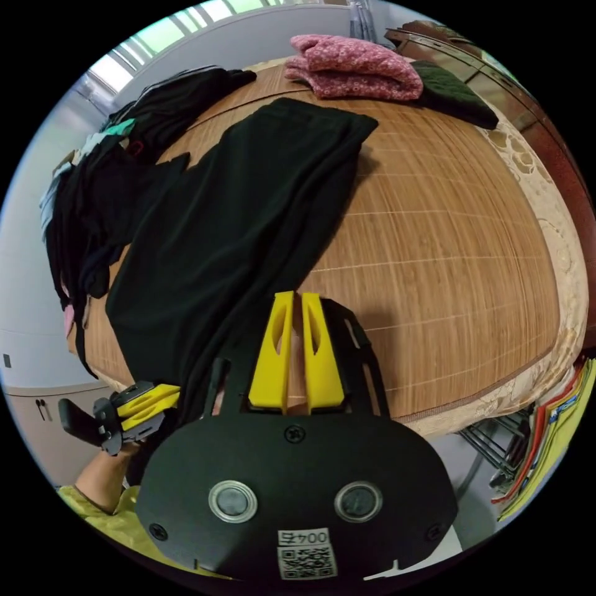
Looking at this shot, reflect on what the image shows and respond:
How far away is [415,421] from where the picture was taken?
0.144 metres

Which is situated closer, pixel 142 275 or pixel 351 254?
pixel 351 254

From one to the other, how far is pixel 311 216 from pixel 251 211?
80 millimetres

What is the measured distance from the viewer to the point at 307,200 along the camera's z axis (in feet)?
0.627

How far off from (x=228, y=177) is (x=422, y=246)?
29.1 centimetres

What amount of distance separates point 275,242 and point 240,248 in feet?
0.137

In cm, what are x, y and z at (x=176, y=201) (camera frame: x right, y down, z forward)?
(-21.3, -17.9, 23.0)

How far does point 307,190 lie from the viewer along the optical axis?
18.9 cm

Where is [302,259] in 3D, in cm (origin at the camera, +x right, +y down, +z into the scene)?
(0.6, -4.8, 19.0)

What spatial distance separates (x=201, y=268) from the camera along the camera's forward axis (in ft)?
0.671

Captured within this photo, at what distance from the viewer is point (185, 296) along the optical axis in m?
0.210

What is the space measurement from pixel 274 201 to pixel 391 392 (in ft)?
0.869

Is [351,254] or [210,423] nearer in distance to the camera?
[210,423]

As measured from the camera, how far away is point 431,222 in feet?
0.563

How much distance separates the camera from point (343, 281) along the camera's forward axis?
18.7cm

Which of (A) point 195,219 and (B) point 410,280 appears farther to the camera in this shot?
(A) point 195,219

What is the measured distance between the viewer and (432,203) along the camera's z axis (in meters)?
0.173

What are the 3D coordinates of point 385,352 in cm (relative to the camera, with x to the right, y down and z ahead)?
(9.5, 5.3, 16.7)

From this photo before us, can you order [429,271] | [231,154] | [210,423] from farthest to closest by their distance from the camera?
[231,154] > [429,271] > [210,423]

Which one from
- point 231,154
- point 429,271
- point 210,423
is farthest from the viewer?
point 231,154

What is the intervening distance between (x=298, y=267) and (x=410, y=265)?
131 millimetres

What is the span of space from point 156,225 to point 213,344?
0.246m

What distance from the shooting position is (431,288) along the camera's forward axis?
0.541 ft
